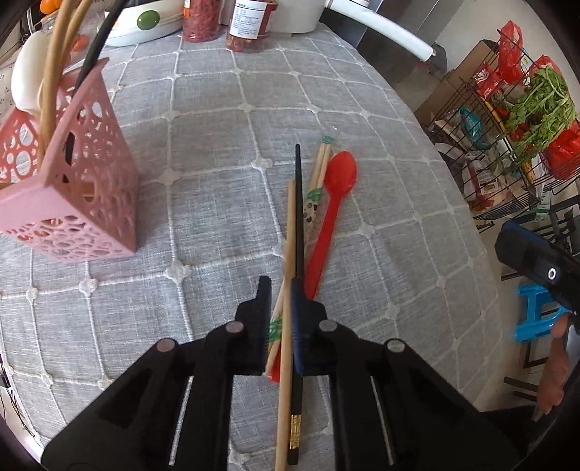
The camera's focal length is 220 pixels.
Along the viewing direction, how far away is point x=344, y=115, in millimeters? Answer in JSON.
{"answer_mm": 220}
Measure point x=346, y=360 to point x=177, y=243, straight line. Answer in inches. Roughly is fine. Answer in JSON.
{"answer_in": 5}
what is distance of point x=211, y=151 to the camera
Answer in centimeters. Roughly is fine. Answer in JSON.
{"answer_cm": 16}
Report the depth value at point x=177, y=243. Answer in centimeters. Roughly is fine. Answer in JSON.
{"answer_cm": 13}
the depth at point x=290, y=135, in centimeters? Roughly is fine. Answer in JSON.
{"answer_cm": 19}
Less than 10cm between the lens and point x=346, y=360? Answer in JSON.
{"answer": true}
